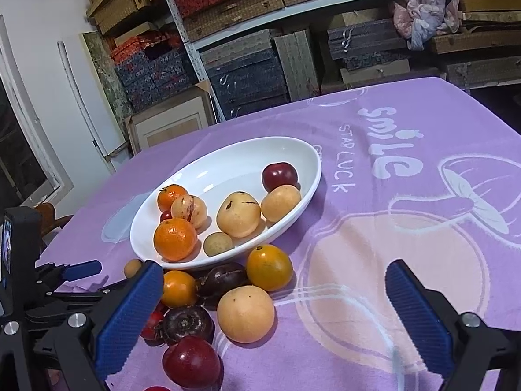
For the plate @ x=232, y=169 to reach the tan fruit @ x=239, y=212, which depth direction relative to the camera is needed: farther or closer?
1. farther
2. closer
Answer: 2
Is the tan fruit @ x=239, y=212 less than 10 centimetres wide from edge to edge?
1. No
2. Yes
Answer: 2
